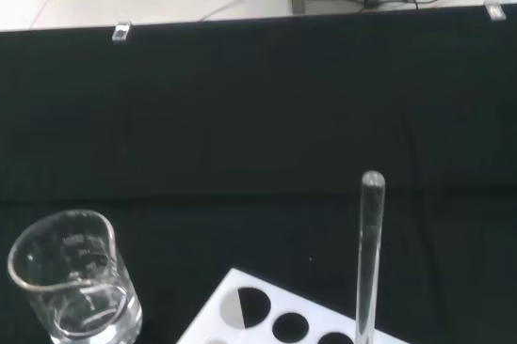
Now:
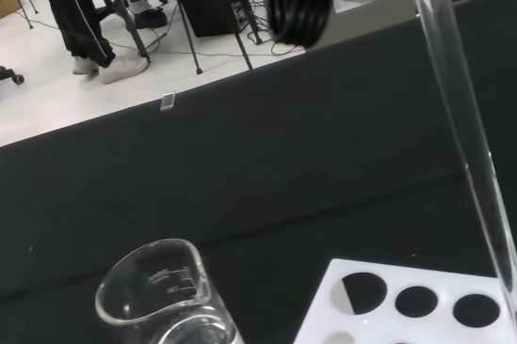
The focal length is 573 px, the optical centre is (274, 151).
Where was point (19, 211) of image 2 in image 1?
out of view
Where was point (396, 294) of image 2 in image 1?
[276, 317]
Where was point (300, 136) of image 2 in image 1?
[240, 110]
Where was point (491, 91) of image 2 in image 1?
[421, 112]
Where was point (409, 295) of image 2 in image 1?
[286, 319]
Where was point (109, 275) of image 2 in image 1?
[25, 236]
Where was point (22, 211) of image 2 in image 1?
out of view
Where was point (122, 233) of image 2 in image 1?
[48, 167]
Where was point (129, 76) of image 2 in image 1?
out of view
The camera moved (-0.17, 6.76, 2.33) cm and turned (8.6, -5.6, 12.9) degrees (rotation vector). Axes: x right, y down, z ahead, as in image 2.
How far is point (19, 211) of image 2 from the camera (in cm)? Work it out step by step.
Same point in image 1: out of view, so can't triangulate
Depth by eye: about 66.7 cm
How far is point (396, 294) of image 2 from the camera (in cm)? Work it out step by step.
Same point in image 1: (276, 317)
Lens distortion: small
With the camera's turn undone = (276, 317) rotated by (-8.6, 5.6, -12.9) degrees = (383, 405)
Shift in y = 405 - 294 = 111 px
Pixels from centre = 405 - 151 = 254 px
Depth = (focal length * move down - pixels from centre * move ahead) / shift = (573 * 6.76 - 254 * 2.33) / 111 = (3873.48 - 591.82) / 111 = 3281.66 / 111 = 29.6 cm
